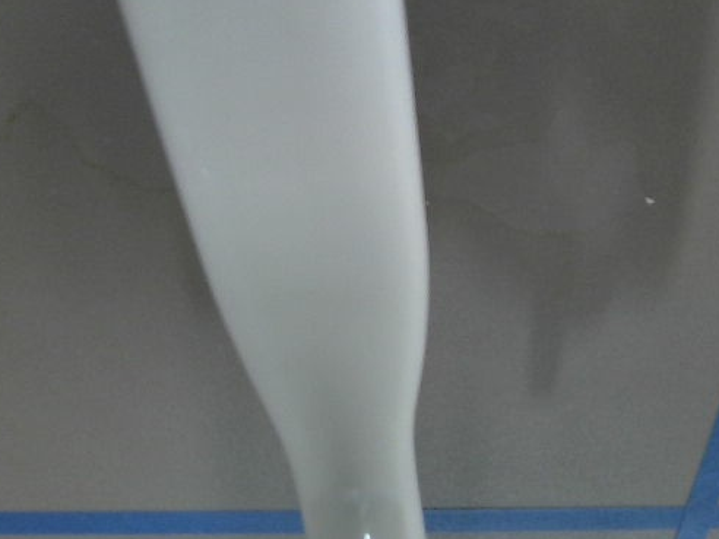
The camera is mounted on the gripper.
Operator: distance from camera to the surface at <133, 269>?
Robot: It's roughly 17.0cm from the lens.
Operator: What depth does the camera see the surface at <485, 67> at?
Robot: 14.9cm or so.
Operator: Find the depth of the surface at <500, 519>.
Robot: I'd say 21.5cm.
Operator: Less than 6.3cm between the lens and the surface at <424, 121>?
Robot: no
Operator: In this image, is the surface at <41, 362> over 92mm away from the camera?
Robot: yes
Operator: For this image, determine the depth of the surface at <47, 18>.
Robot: About 14.1cm.
